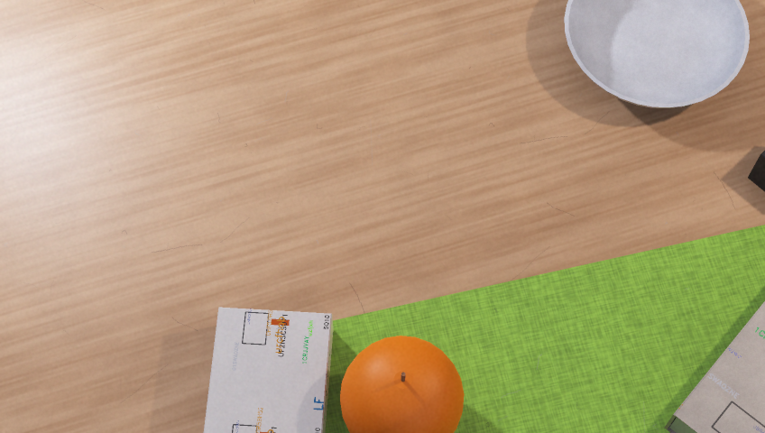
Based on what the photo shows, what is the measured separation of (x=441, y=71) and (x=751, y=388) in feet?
1.016

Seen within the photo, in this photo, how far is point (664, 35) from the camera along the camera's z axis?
965 mm

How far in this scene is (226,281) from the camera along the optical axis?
885 millimetres

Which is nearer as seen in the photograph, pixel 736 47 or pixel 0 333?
pixel 0 333

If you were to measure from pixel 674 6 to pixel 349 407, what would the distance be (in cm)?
39.7

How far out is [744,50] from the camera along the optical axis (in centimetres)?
93.0

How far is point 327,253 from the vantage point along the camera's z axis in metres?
0.894

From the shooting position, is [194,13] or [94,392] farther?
[194,13]

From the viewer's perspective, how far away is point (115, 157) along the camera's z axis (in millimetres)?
924

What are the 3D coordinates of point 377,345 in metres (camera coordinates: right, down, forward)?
(-0.003, 0.078, 0.802)

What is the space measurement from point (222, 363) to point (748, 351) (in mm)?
328

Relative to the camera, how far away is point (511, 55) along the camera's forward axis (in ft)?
3.156

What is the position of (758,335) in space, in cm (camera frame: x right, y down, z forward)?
(23.6, 7.4, 83.7)

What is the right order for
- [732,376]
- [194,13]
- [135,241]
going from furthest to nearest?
[194,13], [135,241], [732,376]

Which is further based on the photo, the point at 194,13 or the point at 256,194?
the point at 194,13

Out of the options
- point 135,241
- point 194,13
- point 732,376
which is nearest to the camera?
point 732,376

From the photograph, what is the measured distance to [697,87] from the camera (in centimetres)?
93.8

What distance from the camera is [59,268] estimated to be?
2.914 feet

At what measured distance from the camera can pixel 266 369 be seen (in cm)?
82.6

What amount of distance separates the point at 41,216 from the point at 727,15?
1.644 ft

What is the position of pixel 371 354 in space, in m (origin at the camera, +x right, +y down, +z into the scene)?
(-0.007, 0.083, 0.796)

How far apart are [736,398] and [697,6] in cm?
30.3

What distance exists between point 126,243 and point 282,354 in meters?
0.145
